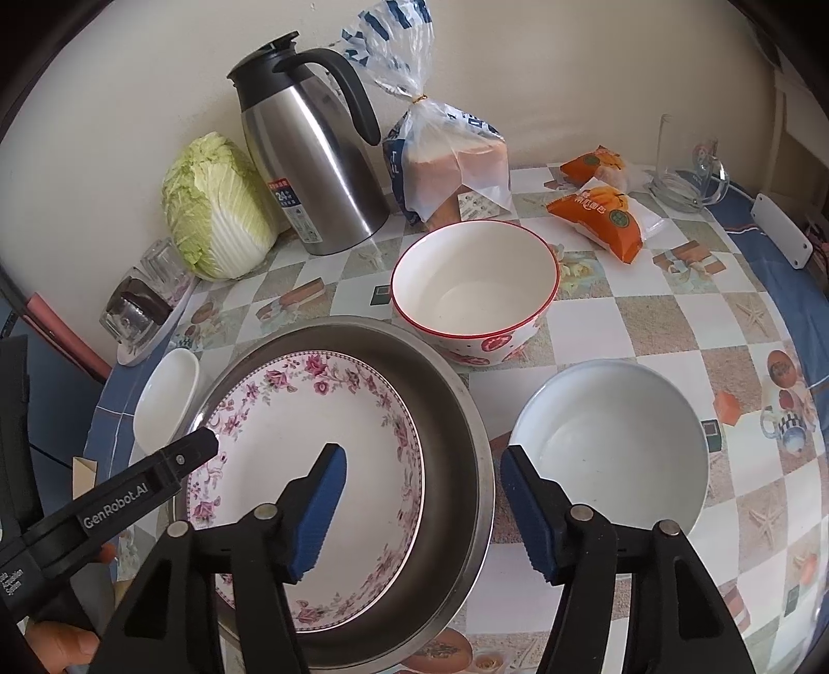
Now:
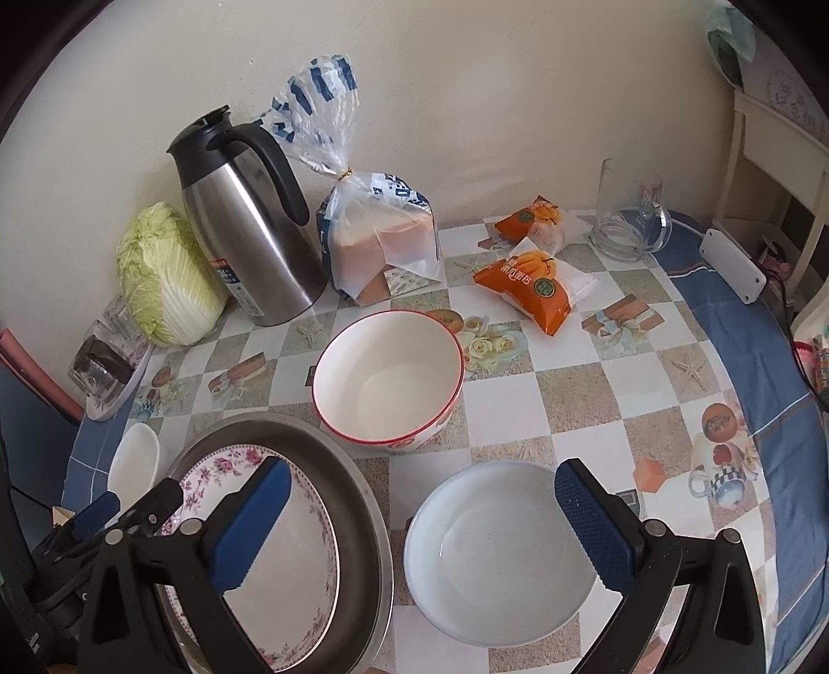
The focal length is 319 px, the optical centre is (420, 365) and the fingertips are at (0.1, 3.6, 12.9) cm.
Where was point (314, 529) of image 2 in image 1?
[386, 444]
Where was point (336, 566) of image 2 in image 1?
[418, 486]
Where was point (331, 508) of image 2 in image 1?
[413, 415]
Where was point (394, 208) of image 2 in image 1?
[470, 133]
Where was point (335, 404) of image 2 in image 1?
[416, 305]
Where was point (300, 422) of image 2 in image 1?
[375, 324]
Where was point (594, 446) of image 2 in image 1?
[677, 371]
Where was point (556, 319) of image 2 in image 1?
[632, 249]
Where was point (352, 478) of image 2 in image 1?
[443, 377]
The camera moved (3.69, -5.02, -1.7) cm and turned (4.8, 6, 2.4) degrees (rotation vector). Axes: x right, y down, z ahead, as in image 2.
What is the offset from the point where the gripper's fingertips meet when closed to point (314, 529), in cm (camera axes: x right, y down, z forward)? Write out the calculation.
Match in image 1: (386, 444)
Lens distortion: too large to triangulate
Estimated depth ≈ 19.6 cm
Right of the camera ≈ -7.5 cm
Down from the camera ≈ 11.6 cm
Offset = (right, down, depth) - fingertips = (-7.5, 11.6, 19.6) - (0.1, 3.6, 12.9) = (-7.6, 8.0, 6.7) cm
Between the fingers? no
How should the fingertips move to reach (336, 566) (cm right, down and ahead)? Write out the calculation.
Match in image 1: (418, 486)
Lens distortion: too large to triangulate
Estimated depth ≈ 15.5 cm
Right of the camera ≈ -4.9 cm
Down from the camera ≈ 11.8 cm
Offset = (right, down, depth) - fingertips = (-4.9, 11.8, 15.5) - (0.1, 3.6, 12.9) = (-5.0, 8.2, 2.6) cm
Between the fingers? no
